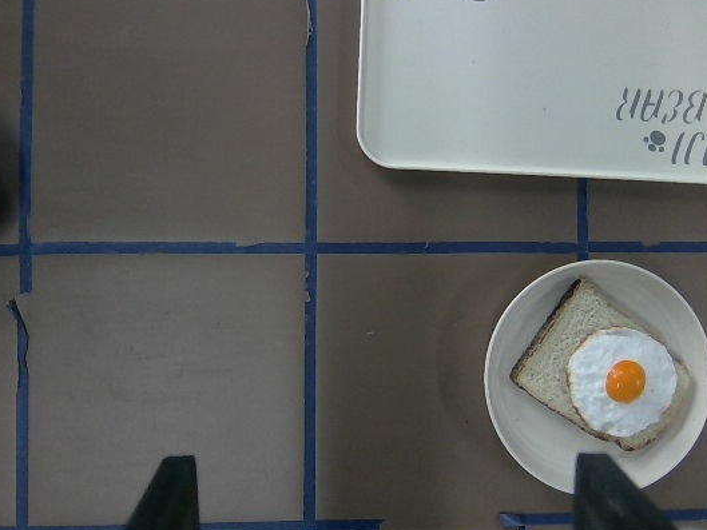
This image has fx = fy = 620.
Seen from the camera, the spot at pixel (x=326, y=51) lies at a depth of 53.4cm.
From the viewpoint of this photo, the spot at pixel (x=344, y=18) is 53.5cm away.
The distance between the camera and the spot at pixel (x=7, y=238) comes out to 51.0cm.
The distance of the spot at pixel (x=95, y=351) from the spot at pixel (x=344, y=18) is about 35.7cm.
